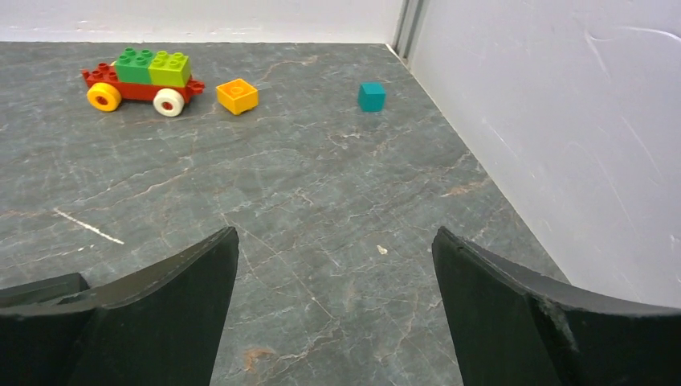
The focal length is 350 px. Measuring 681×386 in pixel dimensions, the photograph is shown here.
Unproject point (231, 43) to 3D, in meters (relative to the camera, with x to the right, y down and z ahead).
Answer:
(-0.152, -0.214, 0.491)

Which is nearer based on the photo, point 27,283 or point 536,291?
point 536,291

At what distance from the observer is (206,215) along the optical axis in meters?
0.286

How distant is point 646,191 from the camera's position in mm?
252

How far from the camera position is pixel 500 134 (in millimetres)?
383

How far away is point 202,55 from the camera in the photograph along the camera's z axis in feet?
1.510

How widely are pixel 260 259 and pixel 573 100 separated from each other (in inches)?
11.63

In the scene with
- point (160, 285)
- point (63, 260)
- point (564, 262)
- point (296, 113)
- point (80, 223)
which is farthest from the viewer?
point (296, 113)

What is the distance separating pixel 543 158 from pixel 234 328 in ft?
1.022

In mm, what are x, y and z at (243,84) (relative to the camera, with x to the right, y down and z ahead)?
(-104, -120, 381)

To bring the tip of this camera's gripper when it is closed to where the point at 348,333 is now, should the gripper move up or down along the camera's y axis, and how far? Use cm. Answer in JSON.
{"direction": "down", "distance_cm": 7.7}

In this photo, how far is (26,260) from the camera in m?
0.241

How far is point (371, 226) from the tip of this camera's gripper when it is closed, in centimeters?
15.4

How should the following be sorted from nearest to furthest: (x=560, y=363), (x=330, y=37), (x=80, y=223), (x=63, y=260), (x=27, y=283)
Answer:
(x=560, y=363)
(x=27, y=283)
(x=63, y=260)
(x=80, y=223)
(x=330, y=37)

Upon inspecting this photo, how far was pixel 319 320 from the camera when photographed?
0.784 ft

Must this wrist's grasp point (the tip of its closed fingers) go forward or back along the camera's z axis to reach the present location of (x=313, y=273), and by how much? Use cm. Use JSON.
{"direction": "forward", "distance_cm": 11.3}

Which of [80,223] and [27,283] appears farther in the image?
[80,223]

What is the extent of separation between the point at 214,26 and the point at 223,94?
0.184m

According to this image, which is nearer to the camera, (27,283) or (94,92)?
(27,283)

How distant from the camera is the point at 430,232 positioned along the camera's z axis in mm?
304

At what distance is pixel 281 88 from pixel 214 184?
0.175 meters

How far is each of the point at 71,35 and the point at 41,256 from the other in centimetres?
34.6

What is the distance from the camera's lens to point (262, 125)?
37.7cm

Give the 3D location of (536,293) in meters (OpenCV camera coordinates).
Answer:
(0.044, 0.022, 0.077)

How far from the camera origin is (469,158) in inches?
15.01

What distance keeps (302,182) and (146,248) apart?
5.46 inches

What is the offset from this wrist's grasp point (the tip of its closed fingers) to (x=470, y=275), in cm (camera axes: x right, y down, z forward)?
(4.2, 0.8, -4.3)
